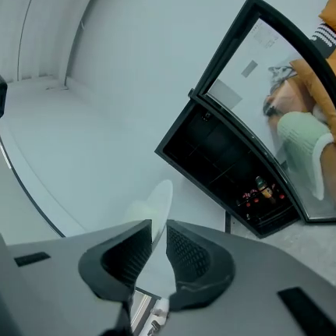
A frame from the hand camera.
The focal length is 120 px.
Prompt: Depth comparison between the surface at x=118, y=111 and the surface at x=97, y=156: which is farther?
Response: The surface at x=118, y=111

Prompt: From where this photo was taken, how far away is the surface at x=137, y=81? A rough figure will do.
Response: Approximately 863 mm

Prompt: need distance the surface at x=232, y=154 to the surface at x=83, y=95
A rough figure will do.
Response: Approximately 1713 mm

